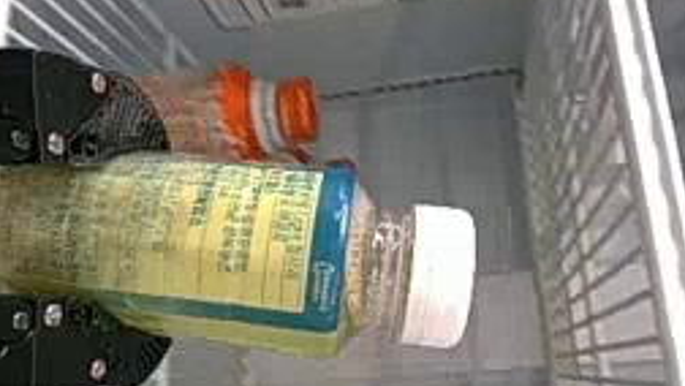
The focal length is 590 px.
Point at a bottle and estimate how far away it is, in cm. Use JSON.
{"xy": [246, 254], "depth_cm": 14.4}
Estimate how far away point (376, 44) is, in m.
0.51
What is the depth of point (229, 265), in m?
0.14
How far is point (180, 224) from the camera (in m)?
0.14
